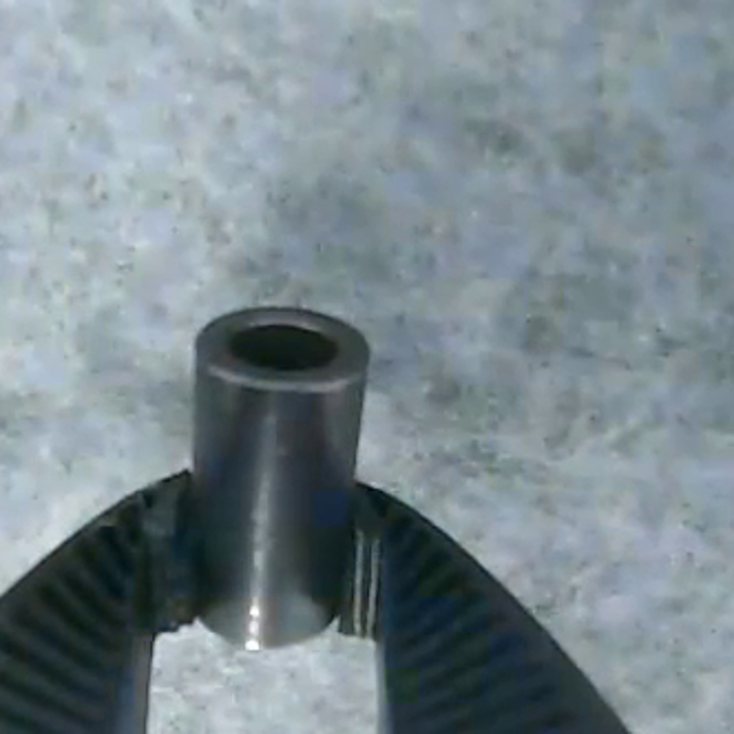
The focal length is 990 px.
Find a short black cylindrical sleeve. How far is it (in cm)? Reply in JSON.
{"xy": [279, 458], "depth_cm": 10.7}
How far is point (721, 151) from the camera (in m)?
0.127
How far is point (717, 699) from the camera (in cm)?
15.2
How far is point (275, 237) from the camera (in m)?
0.133
